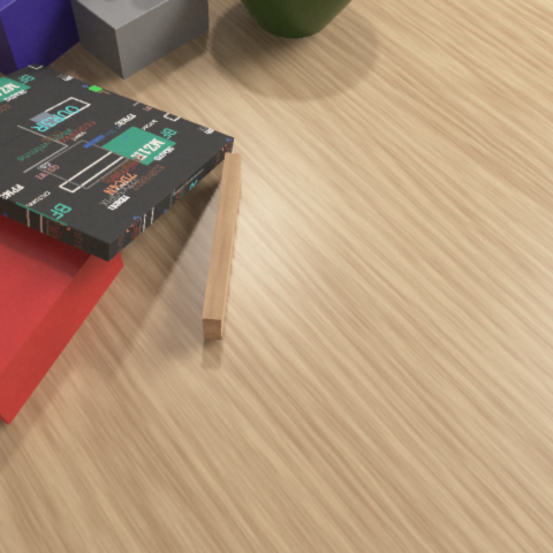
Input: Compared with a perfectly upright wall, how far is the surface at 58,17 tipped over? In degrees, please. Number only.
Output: 0
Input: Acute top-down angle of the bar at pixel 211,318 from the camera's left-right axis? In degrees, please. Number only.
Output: 86
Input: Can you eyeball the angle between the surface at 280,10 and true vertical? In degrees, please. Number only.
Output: 29
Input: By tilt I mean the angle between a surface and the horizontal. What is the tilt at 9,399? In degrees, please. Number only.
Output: 90
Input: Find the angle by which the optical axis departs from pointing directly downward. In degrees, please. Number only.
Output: 33
